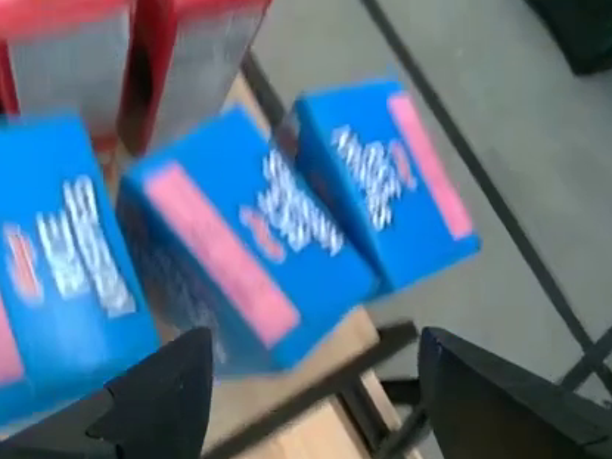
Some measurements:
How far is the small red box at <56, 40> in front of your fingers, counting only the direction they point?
4.9 centimetres
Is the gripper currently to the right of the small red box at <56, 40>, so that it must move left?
Yes
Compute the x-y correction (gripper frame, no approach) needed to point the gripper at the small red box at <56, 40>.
7.2 centimetres left; 6.9 centimetres up
